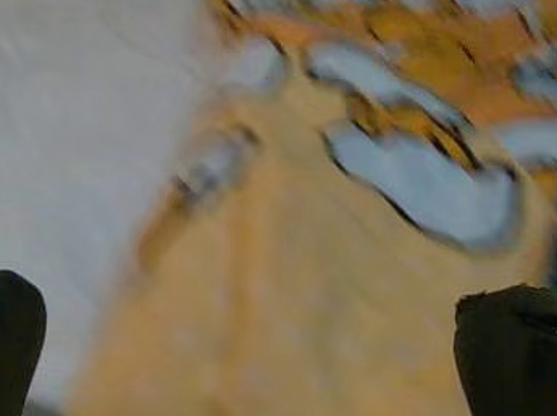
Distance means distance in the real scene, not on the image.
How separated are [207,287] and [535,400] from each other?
0.799ft

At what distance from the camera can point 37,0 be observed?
89.4 centimetres

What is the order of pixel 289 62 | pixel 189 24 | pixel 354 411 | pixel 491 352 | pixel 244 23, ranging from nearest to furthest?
pixel 491 352 → pixel 354 411 → pixel 289 62 → pixel 244 23 → pixel 189 24

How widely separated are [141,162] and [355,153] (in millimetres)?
178

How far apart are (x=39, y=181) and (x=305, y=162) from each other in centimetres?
21.3

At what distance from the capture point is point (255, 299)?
1.014ft

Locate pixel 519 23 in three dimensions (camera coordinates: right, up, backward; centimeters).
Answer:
(27.4, 21.0, -81.4)

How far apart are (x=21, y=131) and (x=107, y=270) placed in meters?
0.22

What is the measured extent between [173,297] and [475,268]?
16.7cm

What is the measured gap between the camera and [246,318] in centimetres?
30.3

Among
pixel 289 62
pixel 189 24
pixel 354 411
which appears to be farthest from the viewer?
pixel 189 24

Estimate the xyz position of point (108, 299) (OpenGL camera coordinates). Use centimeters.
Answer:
(-9.8, -5.3, -37.3)

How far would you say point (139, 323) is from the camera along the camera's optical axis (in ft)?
1.02

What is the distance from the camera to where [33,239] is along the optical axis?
42.0 centimetres

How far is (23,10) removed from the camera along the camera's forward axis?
2.794ft

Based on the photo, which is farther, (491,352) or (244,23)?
(244,23)

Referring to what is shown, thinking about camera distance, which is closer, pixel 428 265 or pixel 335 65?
pixel 428 265

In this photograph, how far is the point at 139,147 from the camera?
0.53 metres

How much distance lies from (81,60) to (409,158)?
41.3 cm

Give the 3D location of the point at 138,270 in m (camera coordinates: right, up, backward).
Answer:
(-0.073, -0.033, -0.339)

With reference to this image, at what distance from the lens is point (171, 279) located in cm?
32.2

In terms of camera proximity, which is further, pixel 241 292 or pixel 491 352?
pixel 241 292

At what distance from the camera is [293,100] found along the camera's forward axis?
0.47 metres
